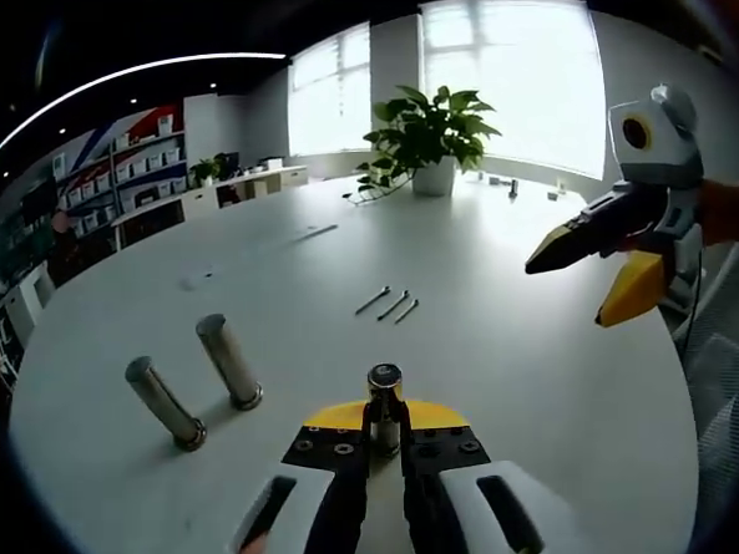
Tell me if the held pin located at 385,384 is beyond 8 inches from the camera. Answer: no
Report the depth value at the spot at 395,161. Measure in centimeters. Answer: 69.0 centimeters
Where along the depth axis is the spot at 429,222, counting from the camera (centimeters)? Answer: 51.3 centimeters
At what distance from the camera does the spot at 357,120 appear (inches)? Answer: 118.7 inches
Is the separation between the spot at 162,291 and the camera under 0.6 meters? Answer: yes
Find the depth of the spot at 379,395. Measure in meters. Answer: 0.099 meters
